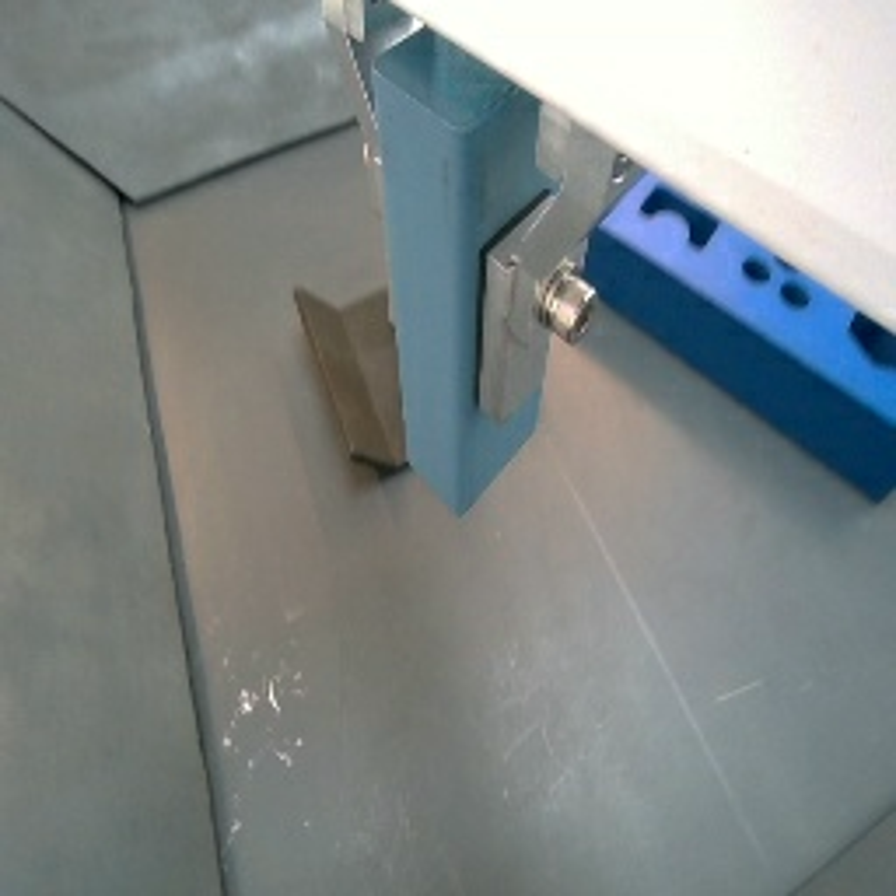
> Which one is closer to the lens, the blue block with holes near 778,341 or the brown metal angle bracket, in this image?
The nearer one is the blue block with holes.
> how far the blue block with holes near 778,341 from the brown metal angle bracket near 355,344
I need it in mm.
It comes to 286 mm.
